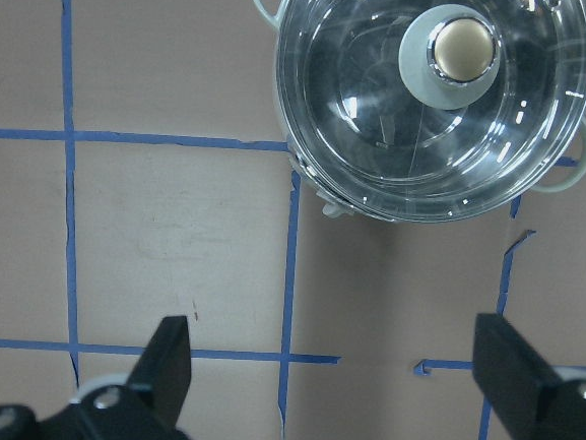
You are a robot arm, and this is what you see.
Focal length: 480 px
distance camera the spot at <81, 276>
52.2 centimeters
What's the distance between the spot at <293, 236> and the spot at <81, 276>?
23.5 centimeters
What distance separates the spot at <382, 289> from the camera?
52.6 centimeters
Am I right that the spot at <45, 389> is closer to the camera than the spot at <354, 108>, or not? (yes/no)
no
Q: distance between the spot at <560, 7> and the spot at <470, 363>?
37.5 centimeters
